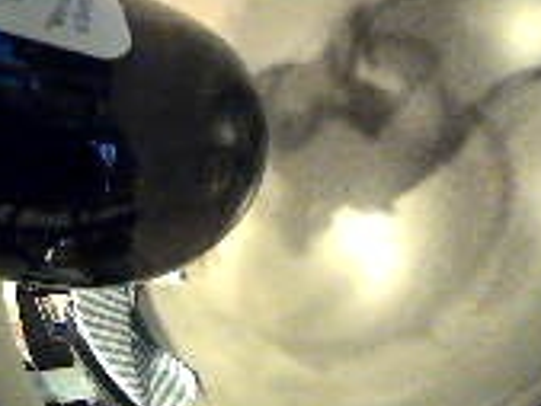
**Question:** Looking at this photo, what's the depth of the surface at (459, 100)?
**Answer:** 74 mm

**Question:** What's nearer the camera in this picture, the surface at (331, 30) or the surface at (177, 4)?
**Answer:** the surface at (331, 30)

**Question:** Depth of the surface at (472, 52) from the viewer?
**Answer:** 65 mm

**Question:** Distance of the surface at (241, 11) from the lens?
**Answer:** 109 mm

**Question:** Give the depth of the surface at (273, 119) relative to the camera.
**Answer:** 117 mm

**Question:** Estimate, in the real 3D scene, the distance from the surface at (177, 4) to the surface at (241, 11).
**Answer:** 77 mm

**Question:** If you measured straight from the surface at (456, 126) to the surface at (472, 52) with a ruler, what would you get?
**Answer:** 30 mm

